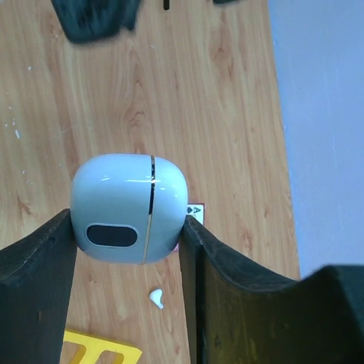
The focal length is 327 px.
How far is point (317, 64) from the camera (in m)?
0.554
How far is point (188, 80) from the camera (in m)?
0.472
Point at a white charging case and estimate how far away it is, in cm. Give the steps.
Pixel: (130, 199)
Opposite edges: (70, 205), (188, 212)
Apparent size = sqrt((188 - 70)**2 + (212 - 205)**2) = 118 px
Real size ~ 4.3 cm
Distance = focal length * real size / apparent size = 327 * 4.3 / 118 = 11.9 cm
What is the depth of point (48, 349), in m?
0.095
